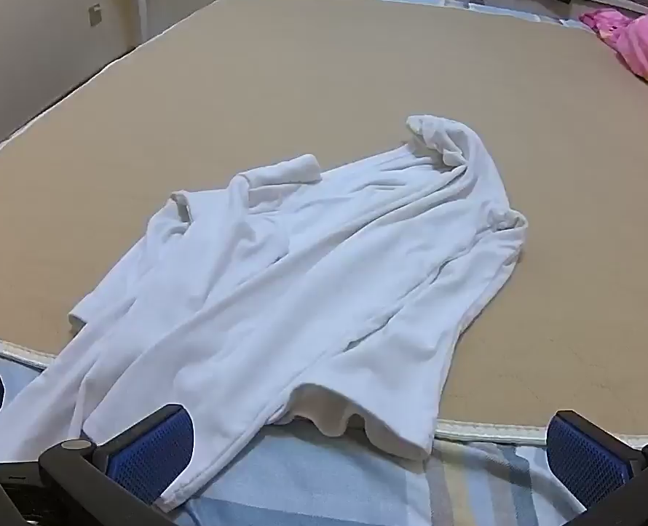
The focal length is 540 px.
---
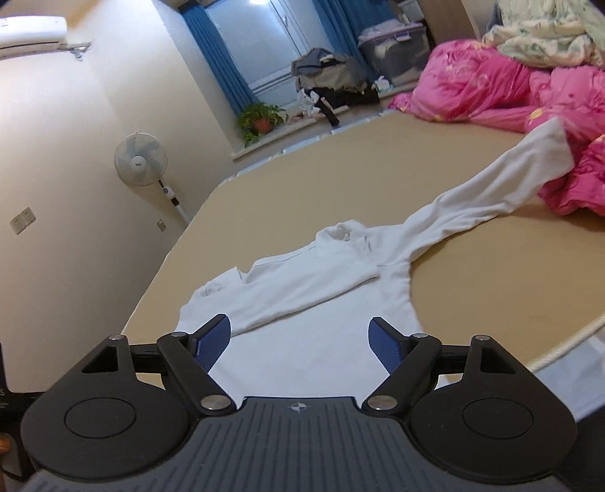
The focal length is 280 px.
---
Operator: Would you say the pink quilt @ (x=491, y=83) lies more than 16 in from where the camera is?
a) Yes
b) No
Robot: a) Yes
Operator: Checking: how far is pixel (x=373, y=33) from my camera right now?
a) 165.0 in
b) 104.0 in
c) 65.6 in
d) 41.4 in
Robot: c) 65.6 in
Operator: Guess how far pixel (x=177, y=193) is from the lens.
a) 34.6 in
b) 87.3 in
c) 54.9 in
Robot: b) 87.3 in
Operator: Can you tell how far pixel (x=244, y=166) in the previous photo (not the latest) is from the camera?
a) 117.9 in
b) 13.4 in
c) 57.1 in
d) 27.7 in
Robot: d) 27.7 in
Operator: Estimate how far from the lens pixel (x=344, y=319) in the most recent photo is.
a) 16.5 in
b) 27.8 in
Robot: a) 16.5 in
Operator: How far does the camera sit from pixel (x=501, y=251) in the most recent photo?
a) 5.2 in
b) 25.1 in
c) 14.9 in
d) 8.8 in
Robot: c) 14.9 in
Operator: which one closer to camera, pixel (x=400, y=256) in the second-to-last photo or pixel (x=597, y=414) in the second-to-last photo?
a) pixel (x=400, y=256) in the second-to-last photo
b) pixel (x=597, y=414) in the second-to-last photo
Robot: b) pixel (x=597, y=414) in the second-to-last photo
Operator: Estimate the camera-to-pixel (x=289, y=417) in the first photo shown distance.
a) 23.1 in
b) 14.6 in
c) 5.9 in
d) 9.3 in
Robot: b) 14.6 in
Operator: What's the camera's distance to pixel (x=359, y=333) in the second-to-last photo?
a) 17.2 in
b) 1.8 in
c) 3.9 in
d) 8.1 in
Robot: a) 17.2 in
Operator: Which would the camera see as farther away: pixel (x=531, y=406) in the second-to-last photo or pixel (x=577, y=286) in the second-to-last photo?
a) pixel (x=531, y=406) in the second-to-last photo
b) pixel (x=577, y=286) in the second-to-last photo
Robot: b) pixel (x=577, y=286) in the second-to-last photo
